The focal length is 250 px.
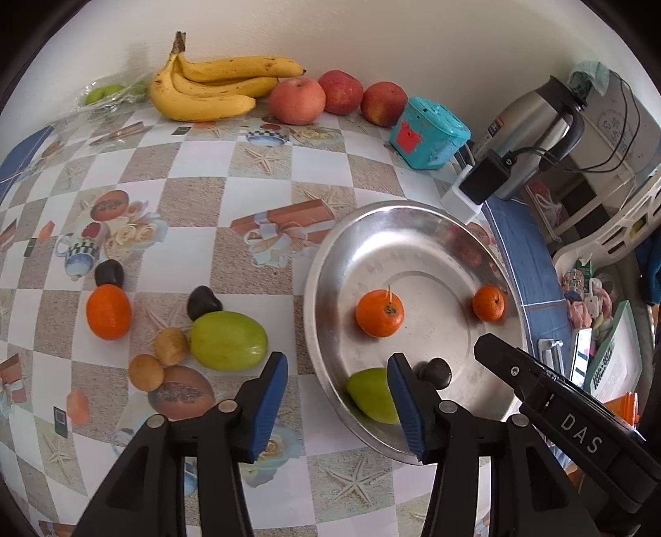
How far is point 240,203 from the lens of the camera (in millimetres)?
212

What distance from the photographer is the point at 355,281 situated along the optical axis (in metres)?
0.215

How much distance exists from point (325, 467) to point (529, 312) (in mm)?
324

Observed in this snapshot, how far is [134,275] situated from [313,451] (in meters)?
0.197

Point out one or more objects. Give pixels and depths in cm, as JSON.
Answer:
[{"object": "green fruit", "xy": [367, 393], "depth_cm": 15.5}]

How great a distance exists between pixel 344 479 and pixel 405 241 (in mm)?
222

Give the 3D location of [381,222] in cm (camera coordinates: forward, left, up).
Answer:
(22.1, -4.2, 6.2)

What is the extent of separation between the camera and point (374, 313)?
0.592 ft

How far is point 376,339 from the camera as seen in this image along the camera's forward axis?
0.202m

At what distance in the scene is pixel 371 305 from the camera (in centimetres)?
18.3

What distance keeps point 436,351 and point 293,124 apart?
1.029ft

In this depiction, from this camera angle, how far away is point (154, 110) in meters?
0.235

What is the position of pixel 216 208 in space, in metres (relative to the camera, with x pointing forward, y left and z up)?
(0.204, 0.108, 0.075)

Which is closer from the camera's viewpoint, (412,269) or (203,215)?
(203,215)

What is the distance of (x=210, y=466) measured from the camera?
49 millimetres

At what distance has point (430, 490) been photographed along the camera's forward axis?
0.160 metres

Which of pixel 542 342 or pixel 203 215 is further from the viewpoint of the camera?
pixel 542 342

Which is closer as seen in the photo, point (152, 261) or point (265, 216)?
point (152, 261)
